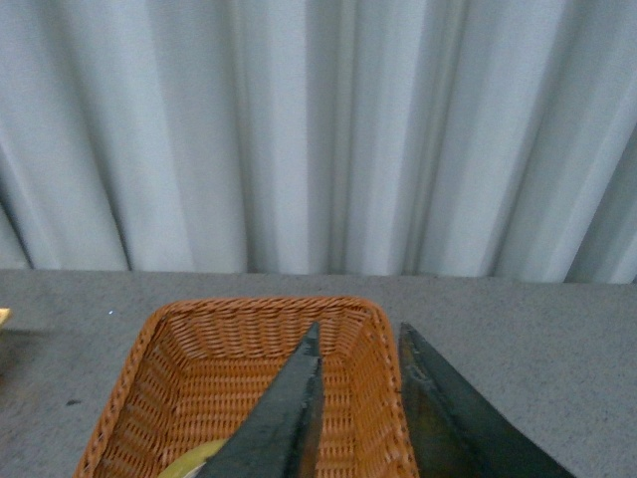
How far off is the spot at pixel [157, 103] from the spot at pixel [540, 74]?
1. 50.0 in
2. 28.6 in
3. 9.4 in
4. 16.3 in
4
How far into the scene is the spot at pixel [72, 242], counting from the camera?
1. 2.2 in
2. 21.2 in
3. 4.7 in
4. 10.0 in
2
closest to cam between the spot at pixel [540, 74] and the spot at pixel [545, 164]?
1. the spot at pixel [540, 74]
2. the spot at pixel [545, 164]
1
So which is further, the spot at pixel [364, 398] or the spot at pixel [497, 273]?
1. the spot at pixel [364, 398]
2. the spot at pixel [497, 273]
2
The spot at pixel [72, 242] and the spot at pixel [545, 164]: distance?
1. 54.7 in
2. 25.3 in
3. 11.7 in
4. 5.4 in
2
